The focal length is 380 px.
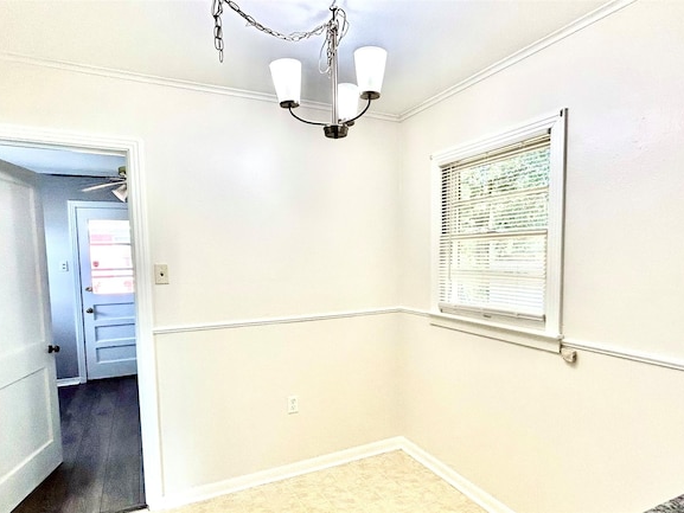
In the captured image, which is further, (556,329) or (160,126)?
(160,126)

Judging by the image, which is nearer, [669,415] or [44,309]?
[669,415]

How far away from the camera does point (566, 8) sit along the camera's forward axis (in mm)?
1541

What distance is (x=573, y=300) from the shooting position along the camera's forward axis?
171 cm

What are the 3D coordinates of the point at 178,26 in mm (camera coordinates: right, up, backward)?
(-715, 1006, -1666)

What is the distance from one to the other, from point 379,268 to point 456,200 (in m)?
0.77

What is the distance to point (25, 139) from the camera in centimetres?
192

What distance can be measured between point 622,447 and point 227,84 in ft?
8.75

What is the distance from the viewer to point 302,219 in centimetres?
256

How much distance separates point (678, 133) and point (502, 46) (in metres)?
0.88

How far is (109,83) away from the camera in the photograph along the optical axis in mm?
2075

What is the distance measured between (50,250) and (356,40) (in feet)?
14.7

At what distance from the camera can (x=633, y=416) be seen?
1488 mm

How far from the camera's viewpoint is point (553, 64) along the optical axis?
1758 millimetres

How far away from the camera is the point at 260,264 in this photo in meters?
2.45

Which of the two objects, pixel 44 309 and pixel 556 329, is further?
pixel 44 309

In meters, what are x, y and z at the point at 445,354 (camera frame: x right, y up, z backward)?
(0.67, -0.64, -2.46)

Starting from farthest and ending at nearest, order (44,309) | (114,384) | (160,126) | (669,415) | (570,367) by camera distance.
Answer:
(114,384) → (44,309) → (160,126) → (570,367) → (669,415)

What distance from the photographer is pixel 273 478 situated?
2.49 metres

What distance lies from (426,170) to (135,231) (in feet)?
6.11

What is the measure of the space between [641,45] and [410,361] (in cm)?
217

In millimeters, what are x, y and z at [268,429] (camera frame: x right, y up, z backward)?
(-481, -1135, -2488)

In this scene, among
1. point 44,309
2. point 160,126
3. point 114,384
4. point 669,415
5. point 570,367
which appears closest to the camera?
point 669,415
